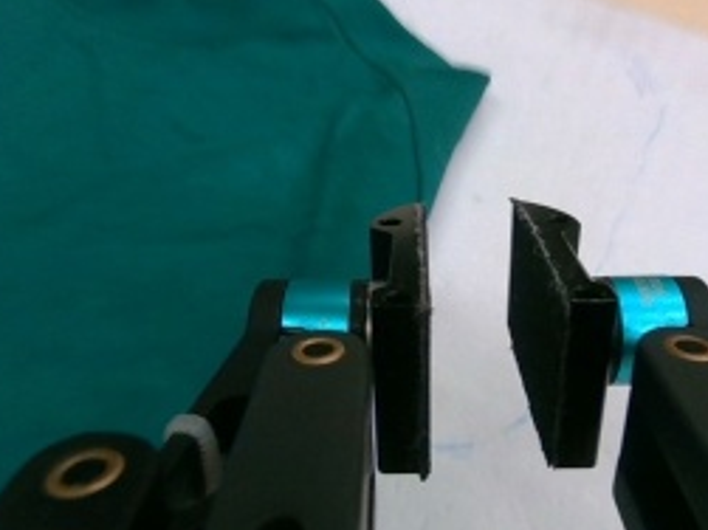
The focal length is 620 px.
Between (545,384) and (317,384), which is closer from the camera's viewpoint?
(317,384)

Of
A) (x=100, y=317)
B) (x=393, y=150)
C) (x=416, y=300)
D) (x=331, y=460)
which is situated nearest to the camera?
(x=331, y=460)

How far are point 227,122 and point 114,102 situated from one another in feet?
0.13

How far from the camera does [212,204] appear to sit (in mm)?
197

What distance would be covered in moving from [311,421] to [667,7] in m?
0.29

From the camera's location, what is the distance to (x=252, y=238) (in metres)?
0.19

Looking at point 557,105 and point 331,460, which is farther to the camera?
point 557,105

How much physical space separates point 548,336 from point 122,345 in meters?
0.12

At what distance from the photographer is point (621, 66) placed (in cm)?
23.1

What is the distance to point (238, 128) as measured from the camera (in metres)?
0.21

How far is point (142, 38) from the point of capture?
235mm

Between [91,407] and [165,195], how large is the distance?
0.07 m

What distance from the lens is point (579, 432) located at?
0.09 m

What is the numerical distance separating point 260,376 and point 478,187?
14.4 cm

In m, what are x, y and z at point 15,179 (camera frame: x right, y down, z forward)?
(-0.105, -0.027, 0.205)

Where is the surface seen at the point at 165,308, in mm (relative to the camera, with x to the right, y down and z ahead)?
(-52, 12, 178)

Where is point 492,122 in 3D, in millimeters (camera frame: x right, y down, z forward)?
(49, -51, 216)

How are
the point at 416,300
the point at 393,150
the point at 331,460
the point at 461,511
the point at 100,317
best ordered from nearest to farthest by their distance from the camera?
the point at 331,460 < the point at 416,300 < the point at 461,511 < the point at 100,317 < the point at 393,150

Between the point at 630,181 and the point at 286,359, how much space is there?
0.17 m

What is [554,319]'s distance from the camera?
0.284 ft

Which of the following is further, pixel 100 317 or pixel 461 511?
pixel 100 317

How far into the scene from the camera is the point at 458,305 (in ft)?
0.58

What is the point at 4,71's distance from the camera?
0.757ft
